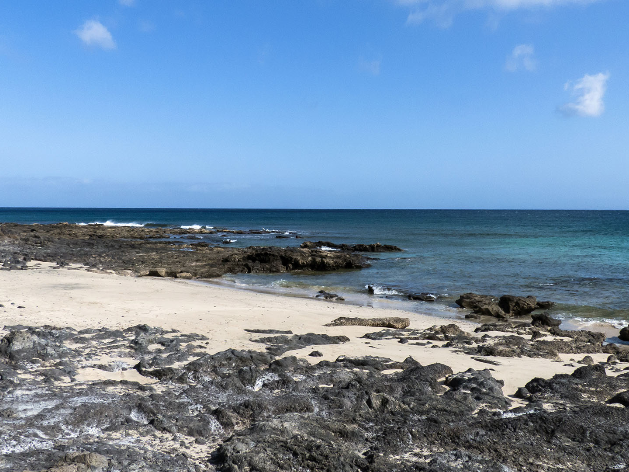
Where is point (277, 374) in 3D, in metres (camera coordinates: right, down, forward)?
(-0.50, 1.83, 6.21)

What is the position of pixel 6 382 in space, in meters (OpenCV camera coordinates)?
(-3.61, 1.72, 5.41)

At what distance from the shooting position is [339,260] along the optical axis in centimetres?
2470

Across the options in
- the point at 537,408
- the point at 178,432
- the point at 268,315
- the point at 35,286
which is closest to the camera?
the point at 178,432

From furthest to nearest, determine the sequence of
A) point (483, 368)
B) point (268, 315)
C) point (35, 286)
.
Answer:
point (35, 286)
point (268, 315)
point (483, 368)

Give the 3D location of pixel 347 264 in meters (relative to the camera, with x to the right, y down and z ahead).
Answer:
(1.70, 1.48, 24.72)

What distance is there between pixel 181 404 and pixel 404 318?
6874 mm

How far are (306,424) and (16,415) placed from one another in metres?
2.89

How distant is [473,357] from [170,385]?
4.86 meters

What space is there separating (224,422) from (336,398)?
1.34 metres

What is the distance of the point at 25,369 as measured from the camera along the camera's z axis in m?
5.99

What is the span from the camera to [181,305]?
11481 millimetres

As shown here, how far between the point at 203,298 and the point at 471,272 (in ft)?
46.1

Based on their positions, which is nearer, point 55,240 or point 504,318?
point 504,318

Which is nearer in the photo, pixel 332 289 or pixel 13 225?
pixel 332 289

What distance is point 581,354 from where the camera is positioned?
8674 mm

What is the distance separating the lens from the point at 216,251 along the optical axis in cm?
2874

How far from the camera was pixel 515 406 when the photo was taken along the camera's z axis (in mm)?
5597

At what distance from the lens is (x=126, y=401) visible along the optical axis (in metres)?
5.07

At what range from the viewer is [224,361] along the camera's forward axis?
21.4 ft

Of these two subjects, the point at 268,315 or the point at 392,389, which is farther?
the point at 268,315

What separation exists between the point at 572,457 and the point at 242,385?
138 inches

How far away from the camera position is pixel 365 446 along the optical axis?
4.43 meters
